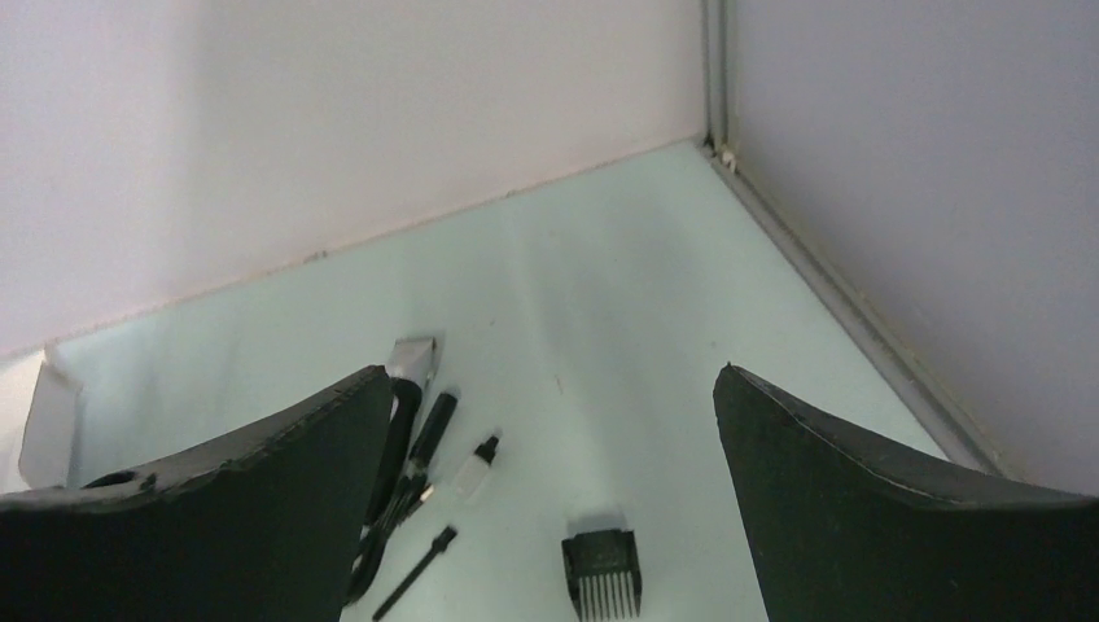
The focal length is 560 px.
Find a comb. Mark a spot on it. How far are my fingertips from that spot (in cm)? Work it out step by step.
Where the fingertips would meet: pixel (551, 377), depth ≈ 14.9 cm
Comb: pixel (600, 551), depth ≈ 36.4 cm
Ahead = object depth - fingertip depth = 36.4 - 14.9 = 21.5 cm
Right of the fingertips ≈ 3.1 cm
Down from the fingertips ≈ 13.9 cm
Total distance = sqrt(ahead^2 + right^2 + down^2) = sqrt(21.5^2 + 3.1^2 + 13.9^2) = 25.8 cm
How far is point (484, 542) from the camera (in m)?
0.410
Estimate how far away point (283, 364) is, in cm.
59.4
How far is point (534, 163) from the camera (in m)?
0.714
